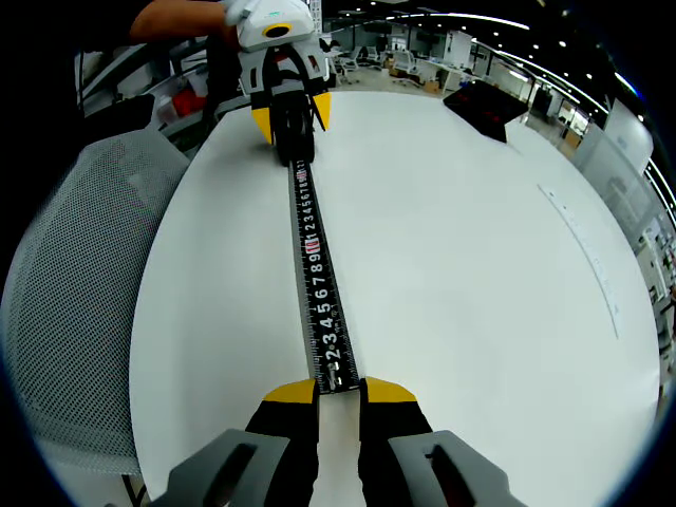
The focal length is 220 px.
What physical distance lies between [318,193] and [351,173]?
49mm

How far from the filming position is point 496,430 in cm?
10.0

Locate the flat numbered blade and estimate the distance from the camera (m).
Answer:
(315, 275), 0.157 m

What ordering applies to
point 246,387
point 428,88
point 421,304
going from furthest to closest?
point 428,88
point 421,304
point 246,387

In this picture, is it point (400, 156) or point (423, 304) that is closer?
point (423, 304)

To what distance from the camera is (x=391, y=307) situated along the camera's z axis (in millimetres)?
153

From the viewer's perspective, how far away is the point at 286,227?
0.636 feet

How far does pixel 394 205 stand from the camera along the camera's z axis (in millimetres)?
205

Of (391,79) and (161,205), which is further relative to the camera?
(391,79)

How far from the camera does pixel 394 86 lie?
9.287ft

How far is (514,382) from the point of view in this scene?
117 millimetres

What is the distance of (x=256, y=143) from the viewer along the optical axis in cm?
29.6

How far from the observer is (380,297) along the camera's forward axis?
0.158 m

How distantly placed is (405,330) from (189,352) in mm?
161

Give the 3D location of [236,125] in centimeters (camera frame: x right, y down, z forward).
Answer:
(-21.7, -29.9, 35.9)

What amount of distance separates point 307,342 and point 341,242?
3.35 inches

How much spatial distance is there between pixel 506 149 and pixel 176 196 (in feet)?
1.877

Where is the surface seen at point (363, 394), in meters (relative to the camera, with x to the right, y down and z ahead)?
(0.011, 0.058, 0.092)
